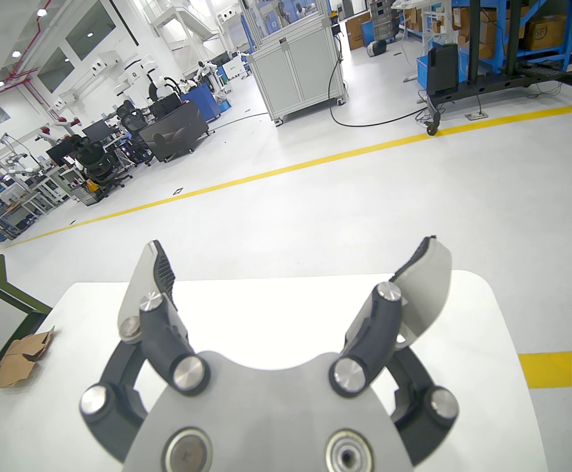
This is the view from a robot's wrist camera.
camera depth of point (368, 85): 2.62 m.
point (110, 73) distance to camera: 5.35 m.
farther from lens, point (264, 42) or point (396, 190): Point (264, 42).
